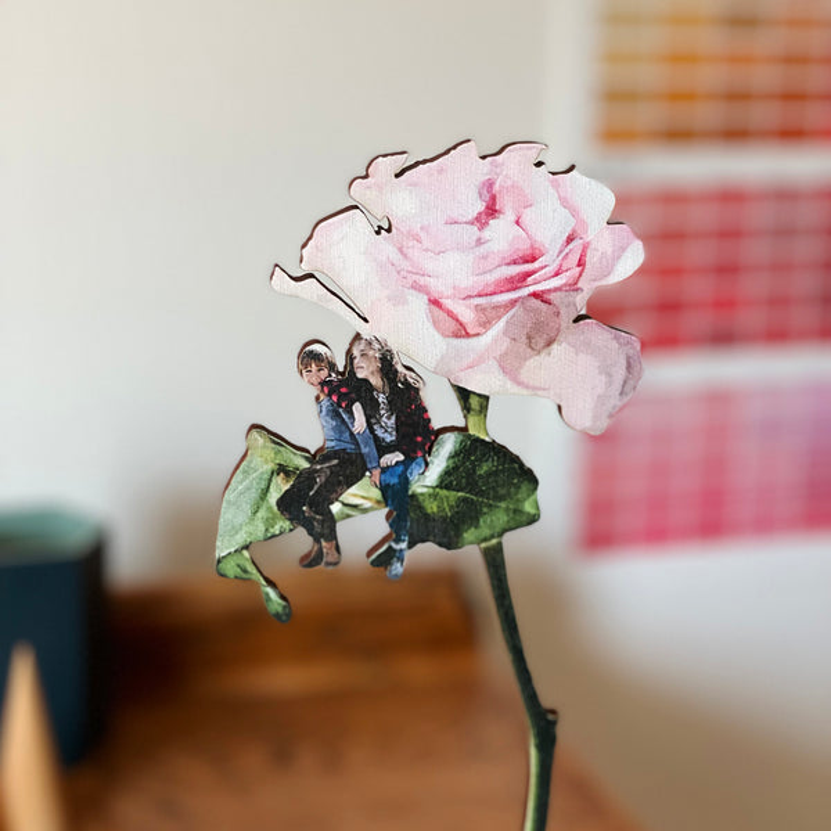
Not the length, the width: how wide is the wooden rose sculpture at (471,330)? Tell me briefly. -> Approximately 92mm.
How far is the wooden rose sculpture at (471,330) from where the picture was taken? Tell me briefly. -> The camera is 405mm from the wooden rose sculpture at (471,330).
